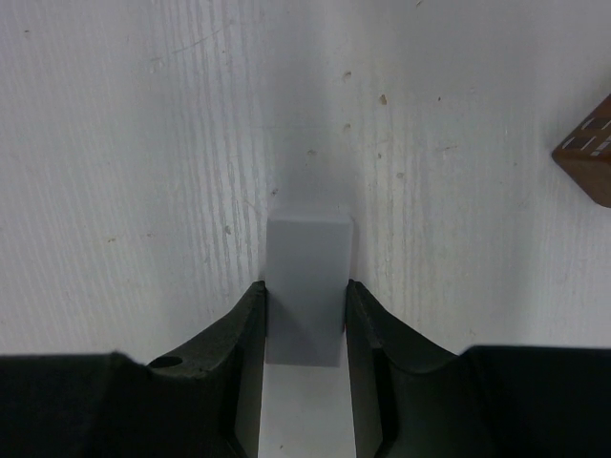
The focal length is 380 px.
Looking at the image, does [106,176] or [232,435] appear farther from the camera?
[106,176]

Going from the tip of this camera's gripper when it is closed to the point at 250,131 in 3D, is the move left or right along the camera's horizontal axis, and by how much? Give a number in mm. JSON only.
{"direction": "left", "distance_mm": 21}

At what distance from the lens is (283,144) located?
13.7cm

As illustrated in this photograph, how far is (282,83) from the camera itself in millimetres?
132

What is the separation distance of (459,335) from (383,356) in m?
0.10

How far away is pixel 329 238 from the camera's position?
132mm

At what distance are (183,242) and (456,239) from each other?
10.6cm

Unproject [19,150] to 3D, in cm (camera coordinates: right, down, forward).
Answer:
(-11.0, -3.2, 13.9)

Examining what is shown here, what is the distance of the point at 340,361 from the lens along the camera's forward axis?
14.2cm

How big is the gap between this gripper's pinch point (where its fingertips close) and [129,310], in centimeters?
7.6

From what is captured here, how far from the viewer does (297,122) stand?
5.33 inches

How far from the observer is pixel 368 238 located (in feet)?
0.48

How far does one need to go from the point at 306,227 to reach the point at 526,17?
100 mm

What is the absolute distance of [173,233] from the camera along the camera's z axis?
0.479ft

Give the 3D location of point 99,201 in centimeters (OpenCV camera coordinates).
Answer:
(-8.2, -1.3, 14.3)

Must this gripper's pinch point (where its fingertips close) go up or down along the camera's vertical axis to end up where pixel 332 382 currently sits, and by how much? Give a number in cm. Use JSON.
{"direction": "down", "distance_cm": 4.5}

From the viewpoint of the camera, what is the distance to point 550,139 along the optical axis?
0.441ft

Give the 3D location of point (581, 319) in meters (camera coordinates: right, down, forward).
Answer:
(0.110, 0.034, 0.152)

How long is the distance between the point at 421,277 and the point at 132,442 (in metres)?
0.13

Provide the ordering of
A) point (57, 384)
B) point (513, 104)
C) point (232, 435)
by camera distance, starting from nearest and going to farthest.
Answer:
point (57, 384)
point (232, 435)
point (513, 104)

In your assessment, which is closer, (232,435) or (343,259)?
(232,435)

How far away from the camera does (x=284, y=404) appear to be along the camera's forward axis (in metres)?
0.16

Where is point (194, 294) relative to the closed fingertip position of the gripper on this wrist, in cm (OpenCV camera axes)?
(-4.7, 0.6, 0.3)

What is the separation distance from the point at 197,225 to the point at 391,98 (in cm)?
8.6

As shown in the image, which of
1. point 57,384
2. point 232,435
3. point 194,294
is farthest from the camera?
point 194,294

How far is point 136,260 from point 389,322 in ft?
0.34

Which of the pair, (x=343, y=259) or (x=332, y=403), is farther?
(x=332, y=403)
